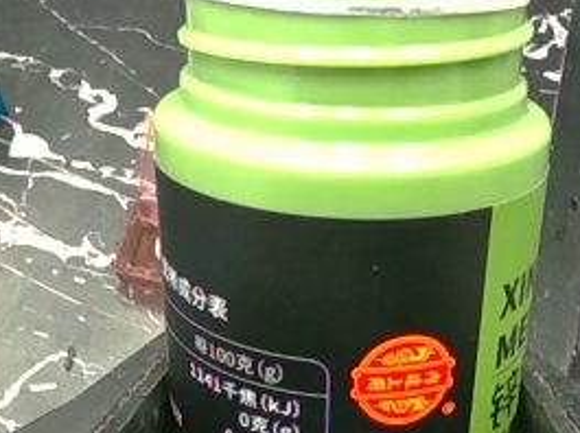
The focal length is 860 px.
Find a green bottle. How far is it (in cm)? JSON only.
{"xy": [353, 138], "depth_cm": 8.7}
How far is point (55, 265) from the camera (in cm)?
39.7
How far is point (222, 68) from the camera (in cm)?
8.9
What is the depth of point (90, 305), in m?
0.391
